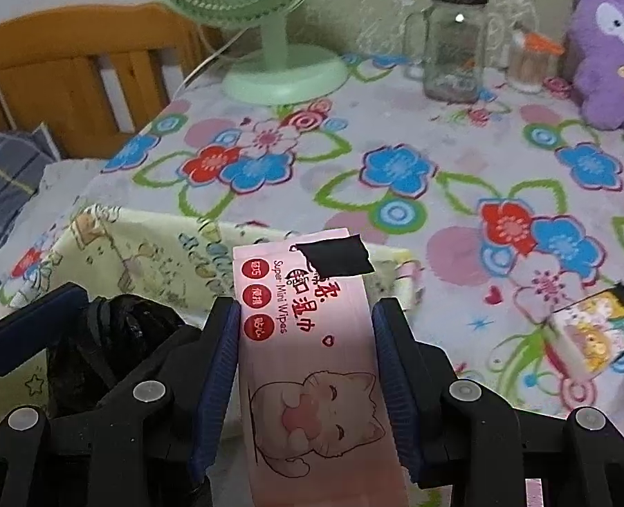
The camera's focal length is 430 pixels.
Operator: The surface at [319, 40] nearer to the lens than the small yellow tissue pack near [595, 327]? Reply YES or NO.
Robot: NO
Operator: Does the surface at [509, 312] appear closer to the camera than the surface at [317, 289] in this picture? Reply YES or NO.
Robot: NO
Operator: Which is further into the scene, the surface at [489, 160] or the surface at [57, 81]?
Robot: the surface at [57, 81]
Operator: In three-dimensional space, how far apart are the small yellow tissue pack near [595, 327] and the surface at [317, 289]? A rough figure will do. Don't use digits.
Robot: nine inches
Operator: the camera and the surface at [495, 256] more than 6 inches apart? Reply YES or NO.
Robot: YES
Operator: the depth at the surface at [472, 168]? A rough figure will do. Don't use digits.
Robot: fifteen inches
